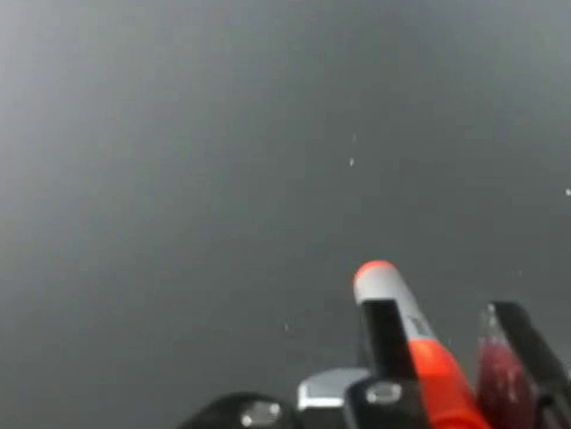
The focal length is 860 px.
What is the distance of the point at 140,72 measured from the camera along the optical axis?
47.3 cm

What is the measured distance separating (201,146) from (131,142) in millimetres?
38

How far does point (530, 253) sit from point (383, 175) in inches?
3.61

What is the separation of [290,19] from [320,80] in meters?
0.038

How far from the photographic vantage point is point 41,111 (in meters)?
0.467

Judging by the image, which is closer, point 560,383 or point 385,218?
point 560,383

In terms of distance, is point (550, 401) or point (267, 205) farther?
point (267, 205)

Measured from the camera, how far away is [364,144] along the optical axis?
1.558 ft

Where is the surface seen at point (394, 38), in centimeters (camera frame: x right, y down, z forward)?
(6.0, -9.7, 48.2)

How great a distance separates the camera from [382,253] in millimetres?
468

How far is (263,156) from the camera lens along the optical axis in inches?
18.54

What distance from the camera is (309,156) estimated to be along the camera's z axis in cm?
47.2

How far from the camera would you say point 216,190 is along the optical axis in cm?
46.7

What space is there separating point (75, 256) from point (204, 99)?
10.9cm

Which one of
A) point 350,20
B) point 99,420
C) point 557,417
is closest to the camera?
point 557,417

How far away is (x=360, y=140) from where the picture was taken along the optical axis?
0.475m

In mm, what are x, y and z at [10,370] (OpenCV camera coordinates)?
(-145, 82, 450)

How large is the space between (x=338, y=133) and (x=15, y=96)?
17.4 cm

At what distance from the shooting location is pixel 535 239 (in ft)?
1.554

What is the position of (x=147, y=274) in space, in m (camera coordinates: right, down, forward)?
(-0.074, 0.032, 0.460)

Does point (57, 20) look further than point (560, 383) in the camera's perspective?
Yes

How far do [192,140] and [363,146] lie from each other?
0.305 ft

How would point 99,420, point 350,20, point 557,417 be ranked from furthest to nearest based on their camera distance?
point 350,20 > point 99,420 > point 557,417
